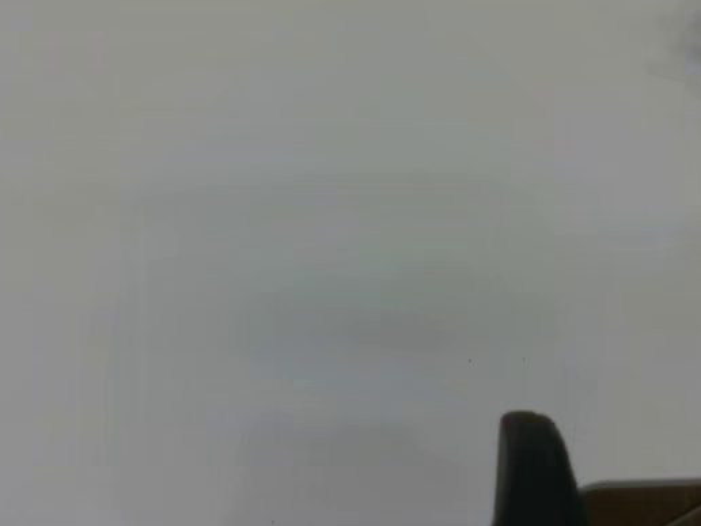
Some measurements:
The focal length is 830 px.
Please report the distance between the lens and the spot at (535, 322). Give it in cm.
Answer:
Roughly 49 cm from the viewpoint.
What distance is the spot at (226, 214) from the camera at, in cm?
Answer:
53 cm, roughly.
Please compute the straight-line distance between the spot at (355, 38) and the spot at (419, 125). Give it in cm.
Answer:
9 cm or so.
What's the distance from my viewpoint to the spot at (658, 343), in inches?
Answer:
About 19 in from the camera.
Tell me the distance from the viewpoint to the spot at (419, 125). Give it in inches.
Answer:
That's 22 in.
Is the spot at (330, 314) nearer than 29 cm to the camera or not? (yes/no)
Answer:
No
